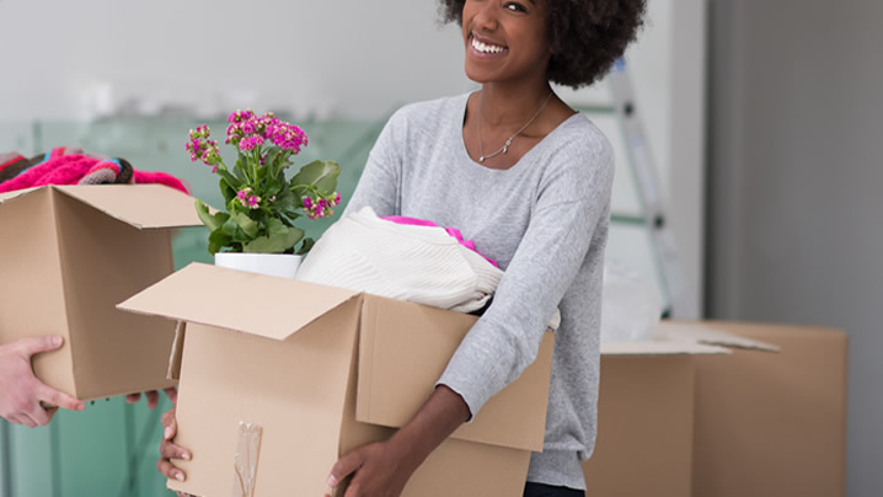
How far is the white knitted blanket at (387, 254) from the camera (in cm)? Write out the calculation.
Opposite edges: (312, 245), (500, 282)
Real size ≈ 25.5 cm
Apparent size = sqrt((500 - 312)^2 + (282 - 245)^2) = 192 px
Focal length ≈ 2900 px
Depth = focal length * real size / apparent size = 2900 * 25.5 / 192 = 385.2 cm
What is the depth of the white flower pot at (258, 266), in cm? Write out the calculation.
Opposite edges: (214, 264), (300, 266)
Real size ≈ 11.6 cm
Apparent size = sqrt((300 - 214)^2 + (266 - 264)^2) = 86 px
Depth = focal length * real size / apparent size = 2900 * 11.6 / 86 = 391.2 cm
